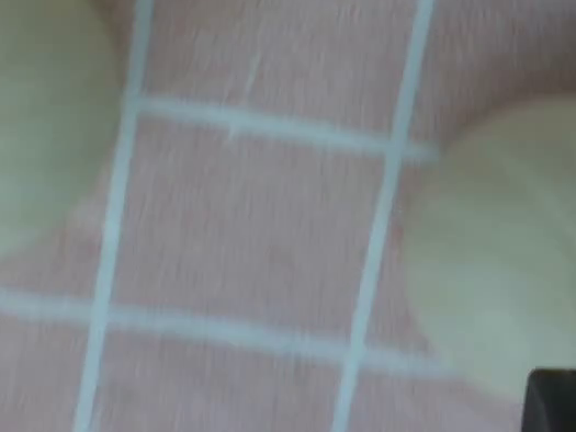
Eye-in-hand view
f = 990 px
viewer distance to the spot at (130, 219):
17 centimetres
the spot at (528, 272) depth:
17 centimetres
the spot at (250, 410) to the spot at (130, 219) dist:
4 centimetres
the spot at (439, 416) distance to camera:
19 centimetres
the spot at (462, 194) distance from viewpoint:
17 centimetres
